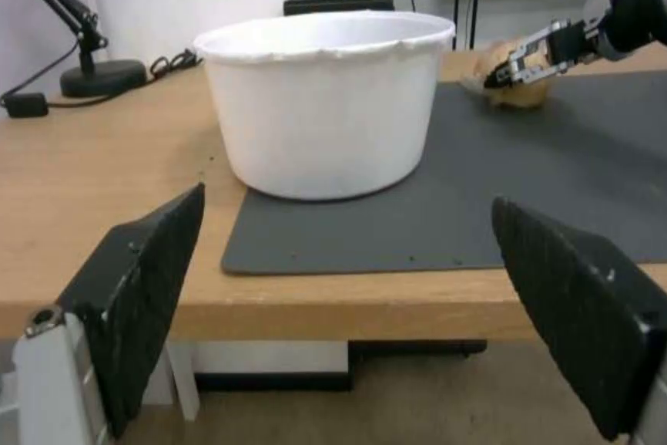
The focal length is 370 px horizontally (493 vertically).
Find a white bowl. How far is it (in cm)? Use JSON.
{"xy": [326, 99], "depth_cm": 25.8}
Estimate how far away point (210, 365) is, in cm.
118.9
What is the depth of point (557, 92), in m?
0.50
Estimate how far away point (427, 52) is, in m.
0.27
